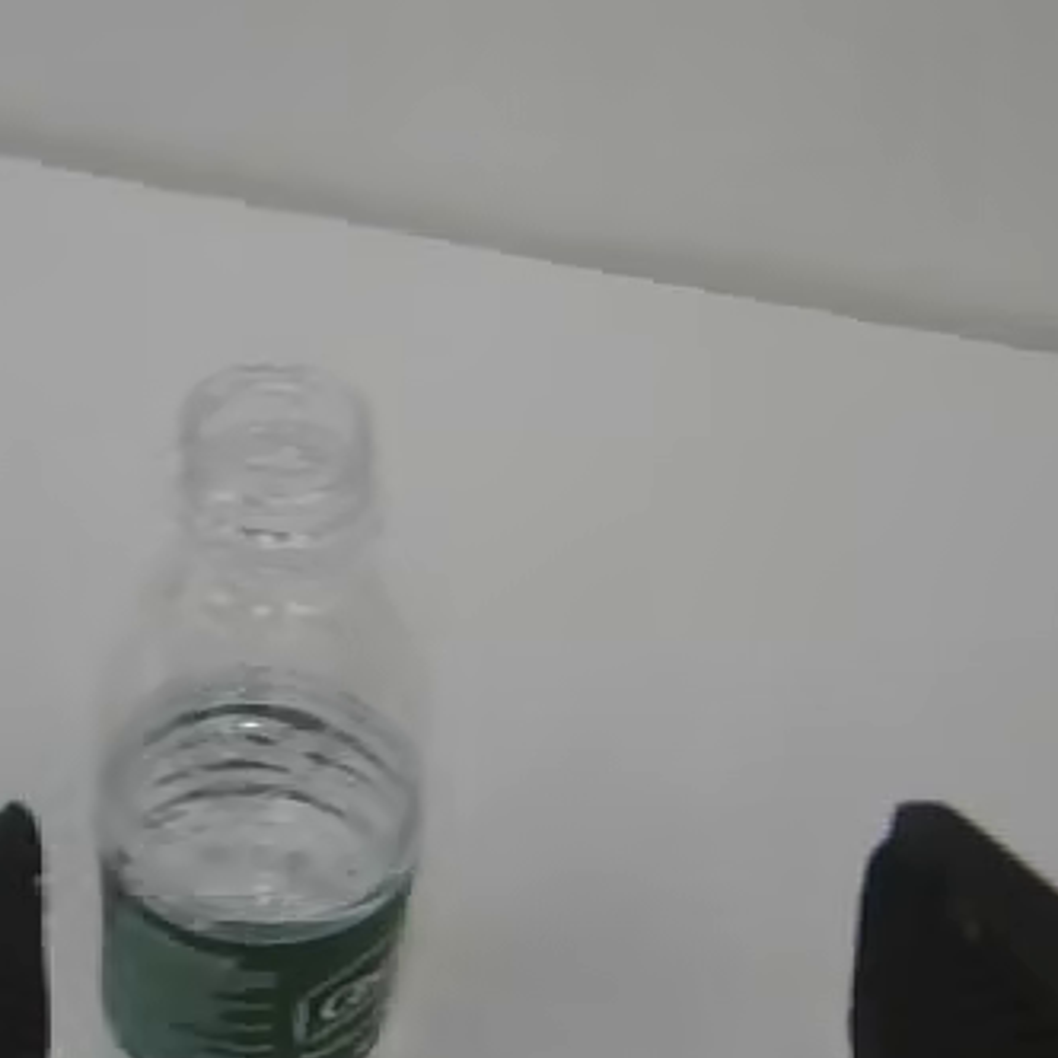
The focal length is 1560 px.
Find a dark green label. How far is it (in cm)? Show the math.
Location: (240, 1021)
Endpoints: (106, 992), (386, 1001)
Size in pixels = √((386 - 106)² + (1001 - 992)²) = 280 px
Actual size ≈ 5.5 cm
Depth = focal length × actual size / size in pixels = 1560 × 5.5 / 280 = 30.6 cm
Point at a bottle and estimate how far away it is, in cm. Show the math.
Location: (262, 766)
Endpoints: (106, 756), (415, 756)
Size in pixels = 415 - 106 = 309 px
Actual size ≈ 5.5 cm
Depth = focal length × actual size / size in pixels = 1560 × 5.5 / 309 = 27.8 cm
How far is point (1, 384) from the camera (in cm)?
50.7
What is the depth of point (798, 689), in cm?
45.2
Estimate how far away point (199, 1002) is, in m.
0.292
